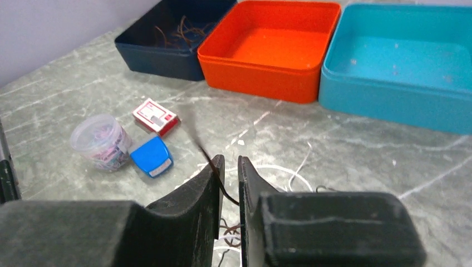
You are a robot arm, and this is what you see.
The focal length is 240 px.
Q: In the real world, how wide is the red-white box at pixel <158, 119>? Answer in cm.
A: Approx. 4.1 cm
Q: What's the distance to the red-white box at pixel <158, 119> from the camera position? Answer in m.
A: Approx. 0.348 m
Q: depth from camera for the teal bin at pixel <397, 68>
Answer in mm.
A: Approx. 352 mm
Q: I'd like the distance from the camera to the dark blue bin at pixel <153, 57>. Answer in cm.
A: Approx. 40.6 cm
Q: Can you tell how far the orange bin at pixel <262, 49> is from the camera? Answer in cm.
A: Approx. 43.8 cm
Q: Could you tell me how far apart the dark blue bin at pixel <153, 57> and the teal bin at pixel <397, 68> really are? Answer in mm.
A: Approx. 384 mm
